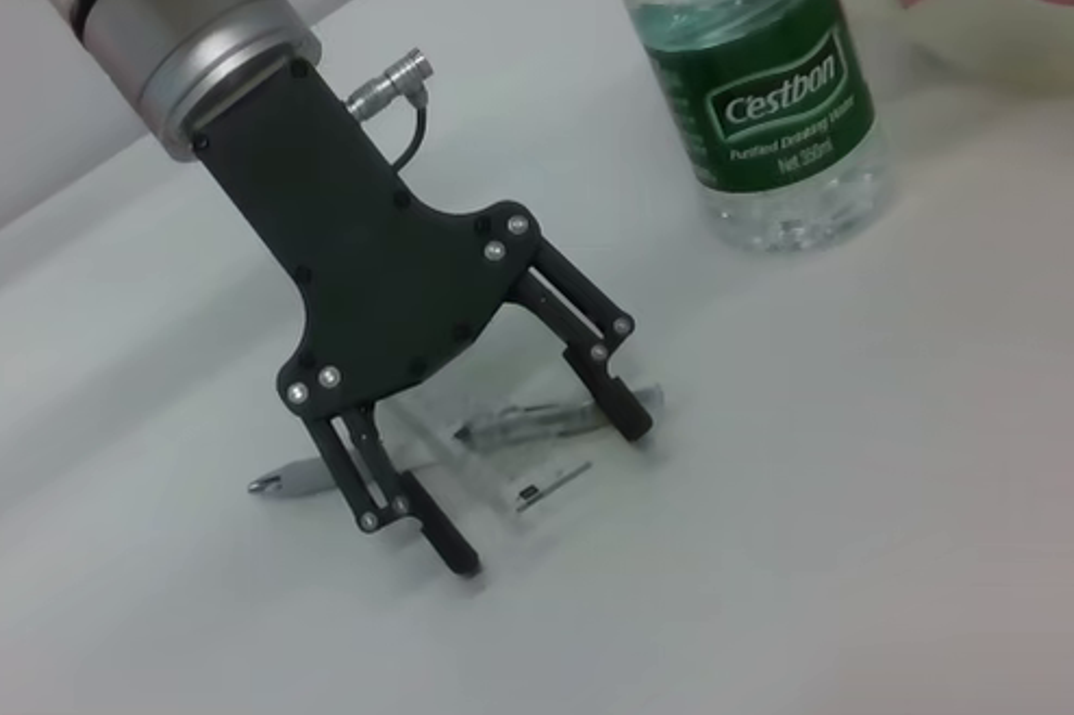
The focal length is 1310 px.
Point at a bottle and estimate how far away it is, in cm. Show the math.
Location: (764, 53)
Endpoints: (648, 59), (840, 3)
Size in the image = √((840 - 648)² + (59 - 3)²) = 200 px
Actual size ≈ 5.7 cm
Distance from the camera = focal length · actual size / size in the image = 1310 · 5.7 / 200 = 37.3 cm
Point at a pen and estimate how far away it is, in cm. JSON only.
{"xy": [542, 418], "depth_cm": 42.1}
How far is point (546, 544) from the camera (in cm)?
38.3
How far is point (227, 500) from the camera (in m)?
0.474
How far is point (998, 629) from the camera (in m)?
0.298
